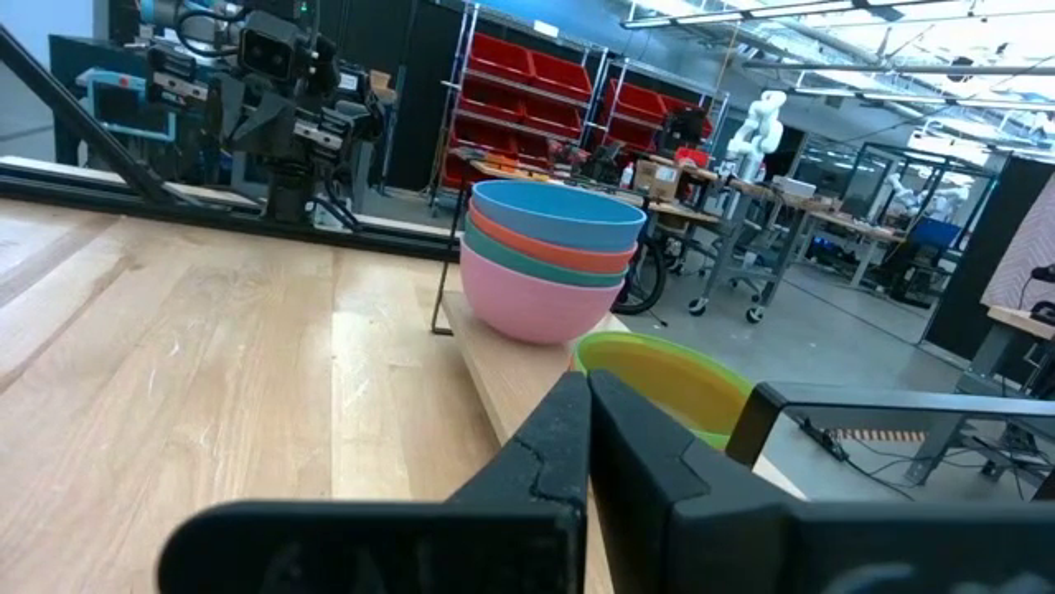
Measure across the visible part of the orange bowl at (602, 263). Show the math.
Actual size: about 12.4 cm
Edge pixels: (475, 225), (627, 263)
Apparent size = sqrt((627 - 475)^2 + (263 - 225)^2) = 157 px
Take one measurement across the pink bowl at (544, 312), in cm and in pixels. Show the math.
Actual size: about 11.7 cm
Edge pixels: (463, 284), (599, 319)
Apparent size = sqrt((599 - 463)^2 + (319 - 284)^2) = 140 px
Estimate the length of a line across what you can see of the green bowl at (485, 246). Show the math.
Actual size: about 12.6 cm
Edge pixels: (465, 234), (613, 286)
Apparent size = sqrt((613 - 465)^2 + (286 - 234)^2) = 157 px
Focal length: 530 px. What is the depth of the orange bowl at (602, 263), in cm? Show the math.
Distance from the camera = focal length * actual size / apparent size = 530 * 12.4 / 157 = 41.9 cm
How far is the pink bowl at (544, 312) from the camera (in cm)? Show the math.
Distance from the camera = focal length * actual size / apparent size = 530 * 11.7 / 140 = 44.3 cm
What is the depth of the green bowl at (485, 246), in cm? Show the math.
Distance from the camera = focal length * actual size / apparent size = 530 * 12.6 / 157 = 42.5 cm
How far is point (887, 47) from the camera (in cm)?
516.2
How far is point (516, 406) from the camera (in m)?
0.366
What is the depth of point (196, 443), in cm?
31.9
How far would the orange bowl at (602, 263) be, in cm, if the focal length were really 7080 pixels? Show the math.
Distance from the camera = focal length * actual size / apparent size = 7080 * 12.4 / 157 = 559.2 cm
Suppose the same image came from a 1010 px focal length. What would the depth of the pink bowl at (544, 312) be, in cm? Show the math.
Distance from the camera = focal length * actual size / apparent size = 1010 * 11.7 / 140 = 84.4 cm
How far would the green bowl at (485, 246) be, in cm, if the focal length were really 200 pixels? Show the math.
Distance from the camera = focal length * actual size / apparent size = 200 * 12.6 / 157 = 16.1 cm
